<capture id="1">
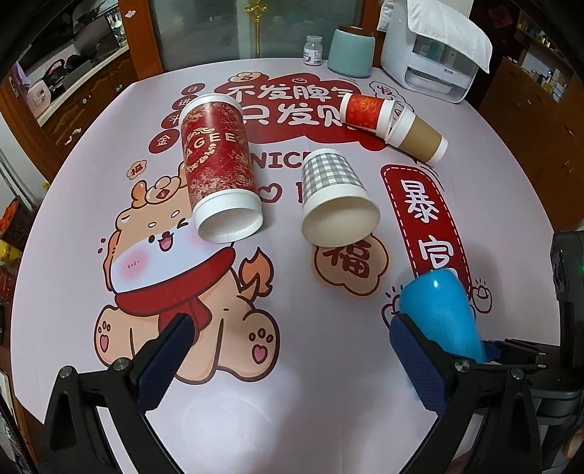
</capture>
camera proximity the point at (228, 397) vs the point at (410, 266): the point at (228, 397)
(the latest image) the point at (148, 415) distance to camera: 13.9 centimetres
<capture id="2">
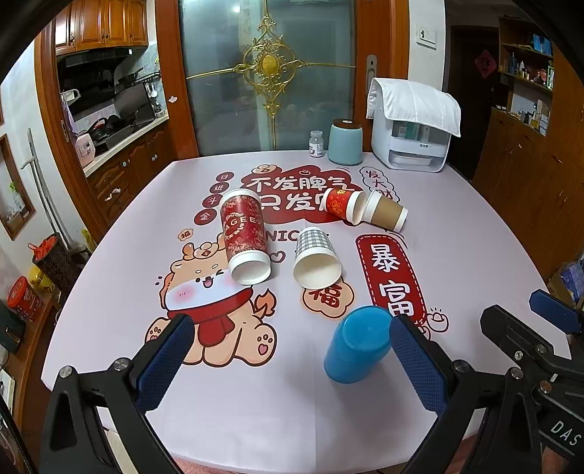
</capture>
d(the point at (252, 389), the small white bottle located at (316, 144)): 70.4 centimetres
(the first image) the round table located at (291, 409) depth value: 15.7 centimetres
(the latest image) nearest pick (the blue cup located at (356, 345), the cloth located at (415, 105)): the blue cup
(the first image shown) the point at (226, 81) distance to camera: 42.3 centimetres
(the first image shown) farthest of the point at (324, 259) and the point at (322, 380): the point at (324, 259)
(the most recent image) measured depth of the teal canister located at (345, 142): 64.8 centimetres
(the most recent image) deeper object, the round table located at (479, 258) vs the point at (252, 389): the round table located at (479, 258)
